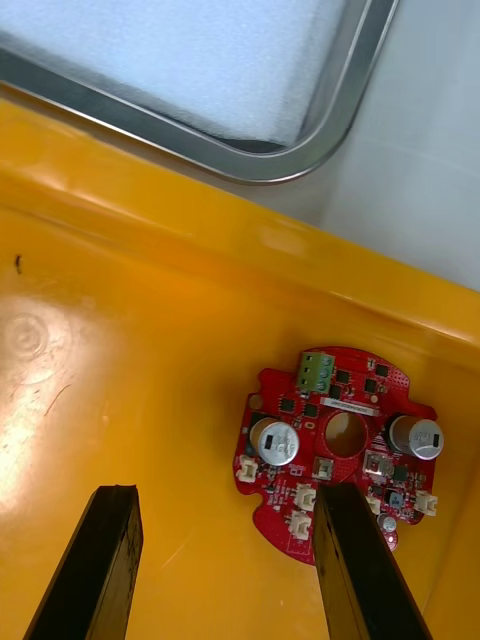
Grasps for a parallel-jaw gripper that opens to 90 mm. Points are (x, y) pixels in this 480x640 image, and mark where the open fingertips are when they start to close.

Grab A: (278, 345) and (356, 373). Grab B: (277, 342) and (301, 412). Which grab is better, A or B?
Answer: A

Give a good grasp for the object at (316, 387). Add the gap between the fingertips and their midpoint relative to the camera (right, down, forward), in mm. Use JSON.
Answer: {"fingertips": [[277, 360], [348, 378]], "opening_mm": 32, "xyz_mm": [35, 25, 164]}

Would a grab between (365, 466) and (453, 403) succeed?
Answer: Yes

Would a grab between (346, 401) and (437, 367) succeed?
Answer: No

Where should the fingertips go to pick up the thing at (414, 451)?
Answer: [[388, 395], [424, 469]]

